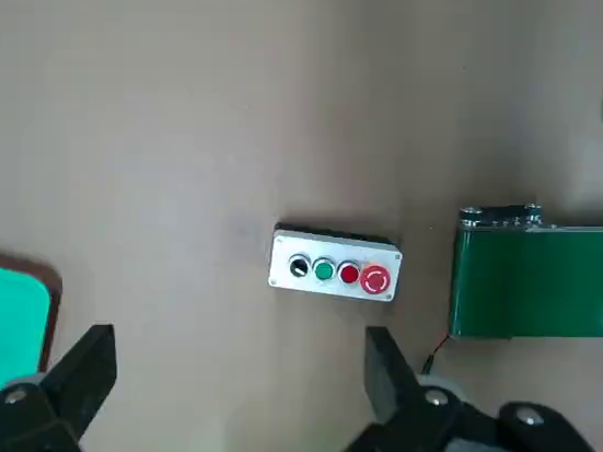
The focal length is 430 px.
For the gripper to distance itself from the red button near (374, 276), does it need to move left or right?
Left.
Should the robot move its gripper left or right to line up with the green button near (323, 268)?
Right.
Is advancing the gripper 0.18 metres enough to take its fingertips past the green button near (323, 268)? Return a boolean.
False
